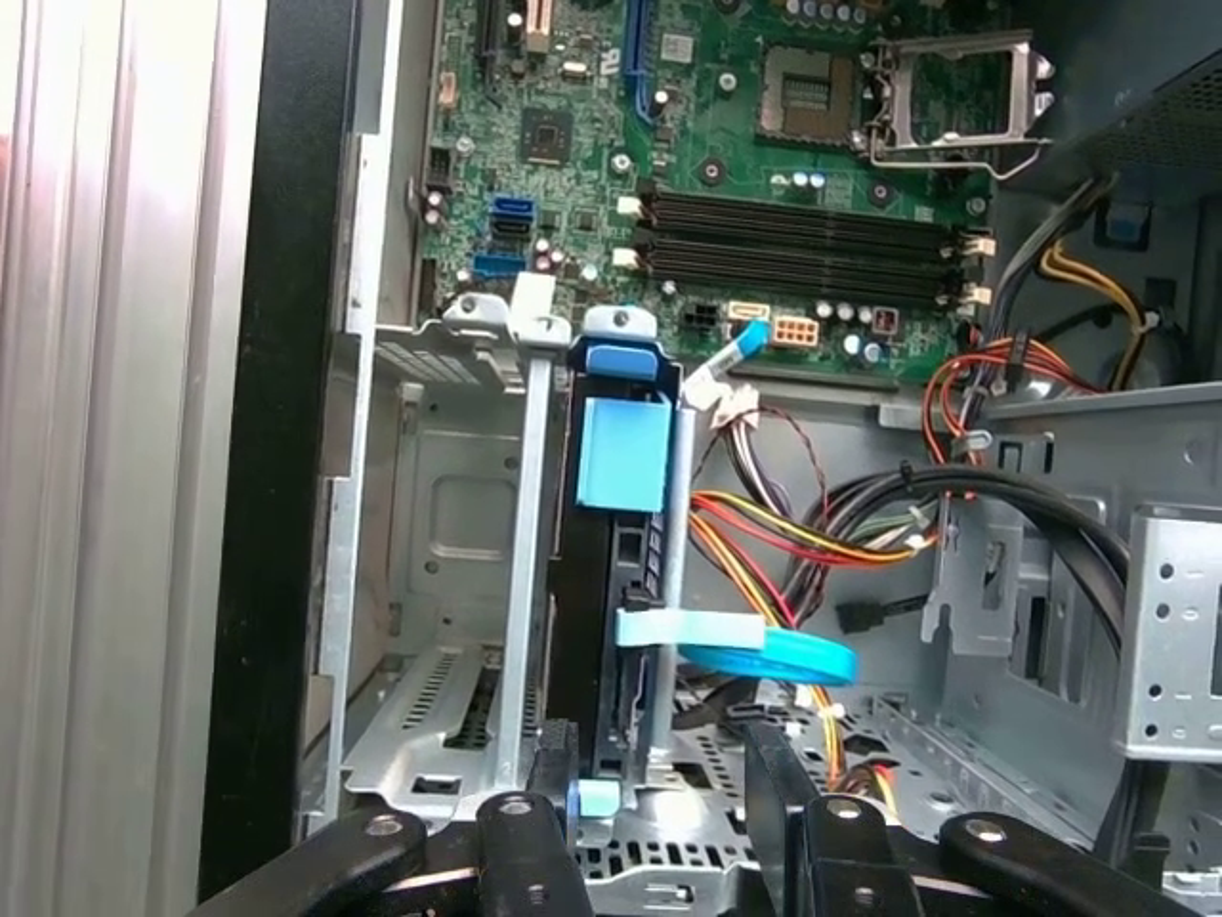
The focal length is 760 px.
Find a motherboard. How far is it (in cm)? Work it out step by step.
Location: (659, 153)
Edge pixels: (427, 159), (987, 196)
Size in pixels = √((987 - 427)² + (196 - 159)²) = 561 px
Real size ≈ 24.1 cm
Depth = focal length · real size / size in pixels = 760 · 24.1 / 561 = 32.6 cm
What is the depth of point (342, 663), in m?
0.167
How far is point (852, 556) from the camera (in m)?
0.269
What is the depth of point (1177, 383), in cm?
34.2
